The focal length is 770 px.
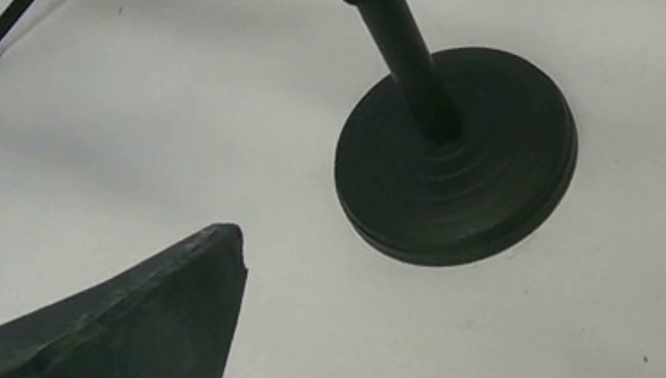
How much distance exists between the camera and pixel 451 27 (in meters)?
0.390

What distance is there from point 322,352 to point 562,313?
0.323 feet

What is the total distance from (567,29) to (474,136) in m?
0.084

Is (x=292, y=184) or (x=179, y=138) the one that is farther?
(x=179, y=138)

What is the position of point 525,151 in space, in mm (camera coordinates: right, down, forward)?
(82, -16, 315)

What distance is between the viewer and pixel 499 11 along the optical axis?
1.254 feet

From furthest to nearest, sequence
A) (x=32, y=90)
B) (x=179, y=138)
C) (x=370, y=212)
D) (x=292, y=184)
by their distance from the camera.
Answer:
(x=32, y=90), (x=179, y=138), (x=292, y=184), (x=370, y=212)

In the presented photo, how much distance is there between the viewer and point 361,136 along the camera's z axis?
355 millimetres

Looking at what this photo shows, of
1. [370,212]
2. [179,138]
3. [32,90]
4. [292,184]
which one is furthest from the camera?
[32,90]

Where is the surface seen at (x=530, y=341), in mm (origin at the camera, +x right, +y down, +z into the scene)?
(75, 58, 283)

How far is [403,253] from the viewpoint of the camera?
0.321m

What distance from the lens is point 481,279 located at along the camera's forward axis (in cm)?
30.5

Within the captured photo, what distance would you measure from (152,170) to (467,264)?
18.5 cm

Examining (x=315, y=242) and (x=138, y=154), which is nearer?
(x=315, y=242)

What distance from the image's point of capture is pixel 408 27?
0.898 feet

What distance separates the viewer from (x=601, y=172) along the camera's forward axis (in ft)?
1.011

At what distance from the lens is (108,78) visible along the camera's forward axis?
0.476 metres

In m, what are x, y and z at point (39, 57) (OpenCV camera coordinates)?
(-0.181, -0.084, 0.516)

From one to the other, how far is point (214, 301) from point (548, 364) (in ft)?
0.574

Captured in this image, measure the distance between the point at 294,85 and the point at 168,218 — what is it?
0.301 ft

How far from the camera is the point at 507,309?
0.963ft

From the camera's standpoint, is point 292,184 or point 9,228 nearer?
point 292,184
